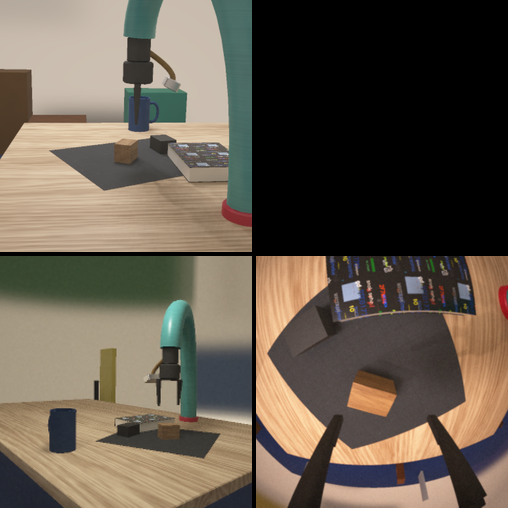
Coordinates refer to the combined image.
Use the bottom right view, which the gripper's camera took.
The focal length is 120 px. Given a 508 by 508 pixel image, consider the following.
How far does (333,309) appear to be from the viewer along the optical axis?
123mm

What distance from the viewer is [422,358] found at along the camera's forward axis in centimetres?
19.0

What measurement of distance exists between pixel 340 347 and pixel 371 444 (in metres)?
0.252

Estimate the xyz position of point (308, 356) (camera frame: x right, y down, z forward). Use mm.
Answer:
(-131, -47, 182)

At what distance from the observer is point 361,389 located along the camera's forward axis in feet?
0.526

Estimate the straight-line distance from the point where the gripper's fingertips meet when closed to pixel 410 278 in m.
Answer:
0.166

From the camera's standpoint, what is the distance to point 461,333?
0.555ft

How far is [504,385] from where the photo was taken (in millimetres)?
223

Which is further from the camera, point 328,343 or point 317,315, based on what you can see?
point 328,343

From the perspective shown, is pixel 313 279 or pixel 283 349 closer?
pixel 313 279

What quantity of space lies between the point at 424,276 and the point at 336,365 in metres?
0.193

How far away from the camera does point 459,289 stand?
0.353 feet

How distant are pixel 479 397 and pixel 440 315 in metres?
0.226

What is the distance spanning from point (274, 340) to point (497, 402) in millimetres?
611

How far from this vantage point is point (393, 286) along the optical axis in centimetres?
11.2

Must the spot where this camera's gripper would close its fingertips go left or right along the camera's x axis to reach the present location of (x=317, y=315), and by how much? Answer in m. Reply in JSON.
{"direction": "left", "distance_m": 0.088}

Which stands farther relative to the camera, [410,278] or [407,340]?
[407,340]

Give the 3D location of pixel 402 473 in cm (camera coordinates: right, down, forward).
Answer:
(36.4, 158.6, 163.9)

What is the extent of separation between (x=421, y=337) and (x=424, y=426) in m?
0.204

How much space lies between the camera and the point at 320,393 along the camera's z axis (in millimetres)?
217

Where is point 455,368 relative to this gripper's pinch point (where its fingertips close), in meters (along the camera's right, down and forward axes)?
(0.138, -0.059, 0.094)

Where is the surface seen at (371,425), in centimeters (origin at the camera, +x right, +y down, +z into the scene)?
(-2.4, 9.9, 25.6)

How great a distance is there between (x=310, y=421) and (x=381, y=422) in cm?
17.9

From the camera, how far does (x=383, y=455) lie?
32.1 centimetres
